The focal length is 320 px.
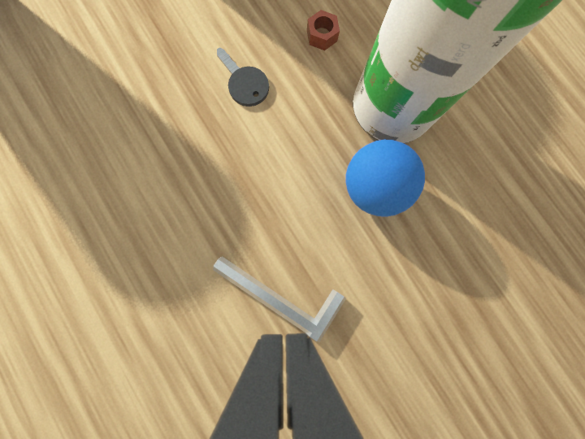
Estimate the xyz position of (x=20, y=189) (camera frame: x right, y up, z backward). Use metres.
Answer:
(-0.166, 0.018, -0.194)

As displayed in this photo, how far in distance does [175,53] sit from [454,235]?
0.707 ft

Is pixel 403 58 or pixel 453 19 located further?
pixel 403 58

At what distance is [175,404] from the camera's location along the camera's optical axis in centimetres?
17.8

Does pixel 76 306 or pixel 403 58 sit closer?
pixel 403 58

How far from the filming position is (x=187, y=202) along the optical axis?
7.70 inches

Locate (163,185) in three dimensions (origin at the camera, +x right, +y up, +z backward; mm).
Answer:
(-80, 21, -197)

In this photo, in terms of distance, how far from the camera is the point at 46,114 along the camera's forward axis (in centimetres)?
20.2

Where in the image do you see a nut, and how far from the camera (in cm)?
(326,23), 21.2 cm

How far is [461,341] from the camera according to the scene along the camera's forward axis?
0.187 m

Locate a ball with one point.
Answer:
(385, 178)

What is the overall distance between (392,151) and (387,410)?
0.145 metres

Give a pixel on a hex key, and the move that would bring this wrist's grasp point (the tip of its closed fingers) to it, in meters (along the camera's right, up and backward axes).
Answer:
(280, 302), offset (-0.004, -0.008, -0.081)

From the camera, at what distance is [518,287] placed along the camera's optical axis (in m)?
0.193

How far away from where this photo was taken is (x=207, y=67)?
20.9 cm

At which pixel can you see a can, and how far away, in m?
[435, 59], 0.123 m

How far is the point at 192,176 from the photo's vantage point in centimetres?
19.8

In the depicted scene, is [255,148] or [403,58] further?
[255,148]

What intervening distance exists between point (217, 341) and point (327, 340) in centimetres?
6.4

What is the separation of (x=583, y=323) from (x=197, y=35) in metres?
0.304

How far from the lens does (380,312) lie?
18.9 centimetres
